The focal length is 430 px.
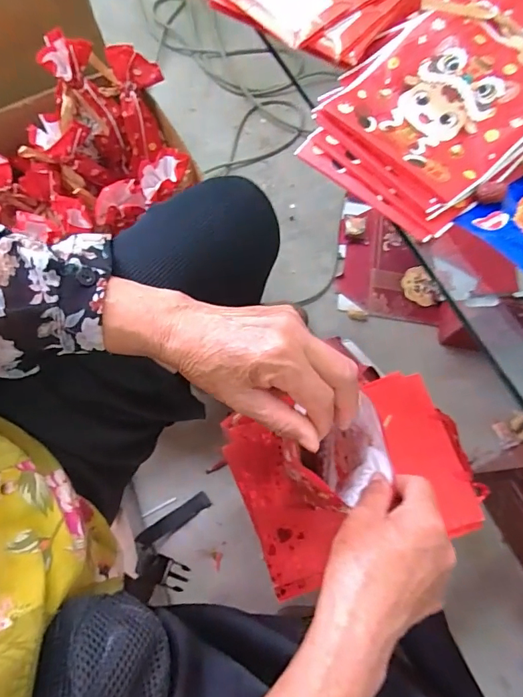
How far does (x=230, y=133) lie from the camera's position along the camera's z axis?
102.1 centimetres

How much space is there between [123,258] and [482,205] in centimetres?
30.8

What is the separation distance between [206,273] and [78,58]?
38.0cm

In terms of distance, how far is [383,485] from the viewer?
339 millimetres

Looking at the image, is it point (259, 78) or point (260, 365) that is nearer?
point (260, 365)

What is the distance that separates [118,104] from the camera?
59.7 centimetres

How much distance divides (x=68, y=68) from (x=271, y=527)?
628mm

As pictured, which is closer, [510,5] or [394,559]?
[394,559]

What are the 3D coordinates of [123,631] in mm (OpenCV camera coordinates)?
(-92, 187, 289)

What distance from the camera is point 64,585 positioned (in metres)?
0.30

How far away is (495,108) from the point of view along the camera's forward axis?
0.38 meters

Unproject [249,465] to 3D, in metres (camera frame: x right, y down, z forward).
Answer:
(-0.017, 0.149, 0.555)

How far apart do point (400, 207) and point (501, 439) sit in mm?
589

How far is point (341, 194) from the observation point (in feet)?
3.08

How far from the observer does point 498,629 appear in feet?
2.30

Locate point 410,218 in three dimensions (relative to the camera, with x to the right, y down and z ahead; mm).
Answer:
(123, -109, 366)

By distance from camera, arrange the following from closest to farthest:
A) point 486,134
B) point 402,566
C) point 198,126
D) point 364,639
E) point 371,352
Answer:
point 364,639
point 402,566
point 486,134
point 371,352
point 198,126

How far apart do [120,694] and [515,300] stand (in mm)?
670

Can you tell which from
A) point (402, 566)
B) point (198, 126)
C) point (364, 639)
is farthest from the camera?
point (198, 126)

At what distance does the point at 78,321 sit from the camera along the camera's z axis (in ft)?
0.94

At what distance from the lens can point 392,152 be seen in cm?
37.9

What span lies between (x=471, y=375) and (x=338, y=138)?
0.59 metres
